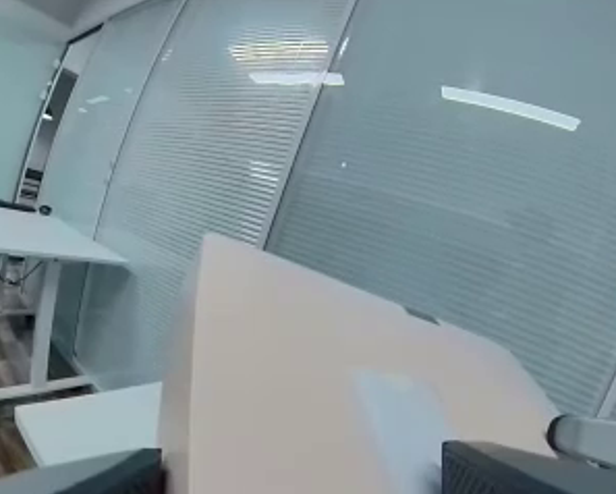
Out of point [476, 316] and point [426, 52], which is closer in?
point [476, 316]

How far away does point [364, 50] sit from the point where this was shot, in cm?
102.7 centimetres

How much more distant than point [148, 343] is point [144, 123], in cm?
26.7 centimetres

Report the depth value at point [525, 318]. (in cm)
69.4 centimetres

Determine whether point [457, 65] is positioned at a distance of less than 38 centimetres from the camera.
nope

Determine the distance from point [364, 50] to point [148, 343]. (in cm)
142.0 centimetres

